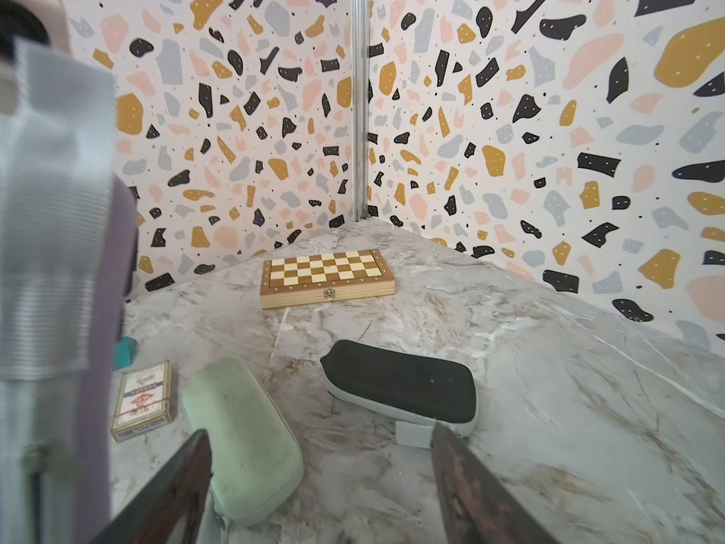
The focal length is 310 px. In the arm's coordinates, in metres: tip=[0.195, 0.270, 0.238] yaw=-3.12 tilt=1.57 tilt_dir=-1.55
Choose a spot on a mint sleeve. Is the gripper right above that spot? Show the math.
Mint sleeve: pixel (247, 439)
Going straight down, the gripper lands: below the picture
Error right in the picture ~ -0.083 m
Error up in the picture ~ 0.134 m
Picture right, in the arm's axes = (cos(yaw), sin(yaw)) = (cos(-3.12), sin(-3.12)) = (-1.000, -0.022)
Picture up, in the arm's axes = (-sin(yaw), cos(yaw)) = (0.022, -1.000)
Move = error right * picture right + error up * picture up = -0.083 * (-1.000, -0.022) + 0.134 * (0.022, -1.000) = (0.086, -0.132) m
New position = tip + move = (0.195, 0.270) + (0.086, -0.132) = (0.281, 0.138) m
Length of the move = sqrt(0.086**2 + (-0.132)**2) = 0.158 m
Lined up (within 0.02 m)? 0.158 >= 0.02, so no
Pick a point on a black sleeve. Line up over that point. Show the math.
Black sleeve: pixel (399, 386)
Going straight down, the gripper lands: below the picture
Error right in the picture ~ 0.075 m
Error up in the picture ~ 0.184 m
Picture right, in the arm's axes = (cos(yaw), sin(yaw)) = (cos(-3.12), sin(-3.12)) = (-1.000, -0.022)
Picture up, in the arm's axes = (-sin(yaw), cos(yaw)) = (0.022, -1.000)
Move = error right * picture right + error up * picture up = 0.075 * (-1.000, -0.022) + 0.184 * (0.022, -1.000) = (-0.071, -0.186) m
New position = tip + move = (0.195, 0.270) + (-0.071, -0.186) = (0.124, 0.084) m
Length of the move = sqrt((-0.071)**2 + (-0.186)**2) = 0.199 m
Lined up before the move (within 0.02 m)? 0.199 >= 0.02, so no
